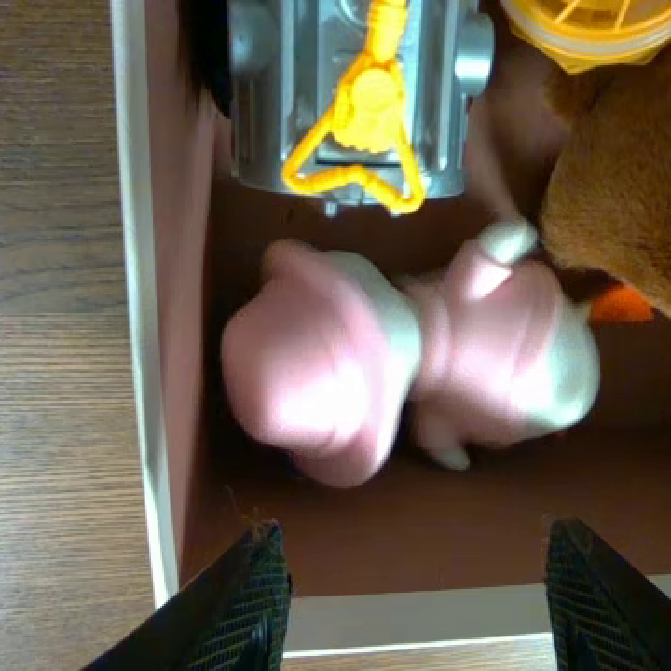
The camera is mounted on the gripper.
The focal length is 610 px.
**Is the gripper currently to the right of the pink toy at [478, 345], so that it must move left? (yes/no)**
No.

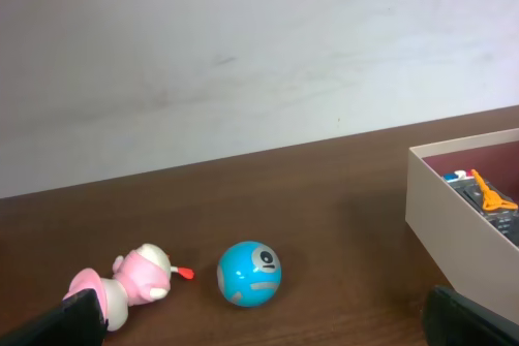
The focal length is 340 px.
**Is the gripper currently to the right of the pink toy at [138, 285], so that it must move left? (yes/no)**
Yes.

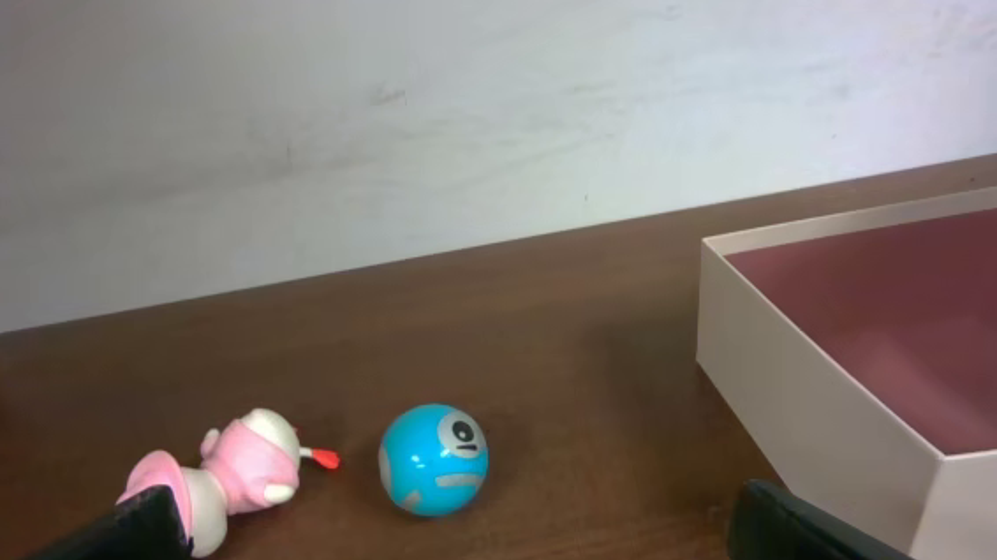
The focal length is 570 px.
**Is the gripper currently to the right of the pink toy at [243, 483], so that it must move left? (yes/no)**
Yes.

